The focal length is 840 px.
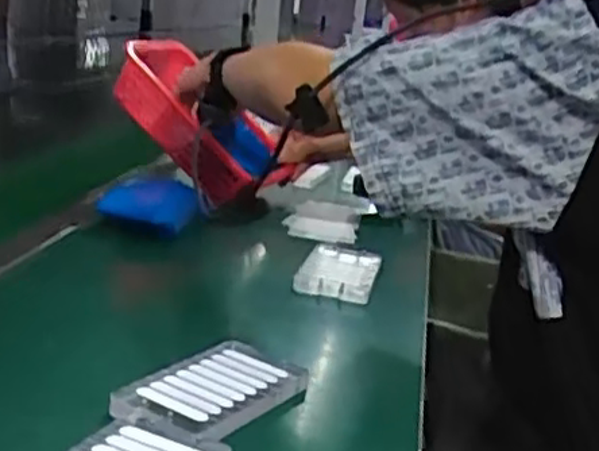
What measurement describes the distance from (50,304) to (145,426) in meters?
0.228

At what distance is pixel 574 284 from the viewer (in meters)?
0.665

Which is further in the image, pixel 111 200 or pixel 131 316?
pixel 111 200

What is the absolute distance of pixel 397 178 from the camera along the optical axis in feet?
2.143

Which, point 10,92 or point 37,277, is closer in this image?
point 37,277

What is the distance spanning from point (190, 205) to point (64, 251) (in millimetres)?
160

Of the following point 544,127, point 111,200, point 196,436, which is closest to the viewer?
point 196,436

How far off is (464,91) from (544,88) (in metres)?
0.058

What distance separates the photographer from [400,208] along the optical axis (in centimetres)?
65.6

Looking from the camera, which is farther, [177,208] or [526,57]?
[177,208]

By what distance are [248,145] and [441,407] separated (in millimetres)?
413

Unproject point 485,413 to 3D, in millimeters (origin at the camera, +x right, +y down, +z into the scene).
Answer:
(163, 165, 722)

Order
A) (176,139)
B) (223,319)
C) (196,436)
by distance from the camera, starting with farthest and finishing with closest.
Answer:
(176,139)
(223,319)
(196,436)

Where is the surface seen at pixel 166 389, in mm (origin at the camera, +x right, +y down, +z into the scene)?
(-79, 97, 497)

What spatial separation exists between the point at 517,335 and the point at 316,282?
0.590 feet

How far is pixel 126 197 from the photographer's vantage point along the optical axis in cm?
86.0

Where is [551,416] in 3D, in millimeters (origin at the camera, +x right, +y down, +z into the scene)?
(215, 163, 701)

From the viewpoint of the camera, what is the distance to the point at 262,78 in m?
0.782

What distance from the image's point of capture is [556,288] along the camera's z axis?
66.8 cm

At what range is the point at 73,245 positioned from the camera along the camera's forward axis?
0.750 m

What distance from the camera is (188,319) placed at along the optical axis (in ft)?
2.242

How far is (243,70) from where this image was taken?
80.5 cm

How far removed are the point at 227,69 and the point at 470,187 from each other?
0.301 meters
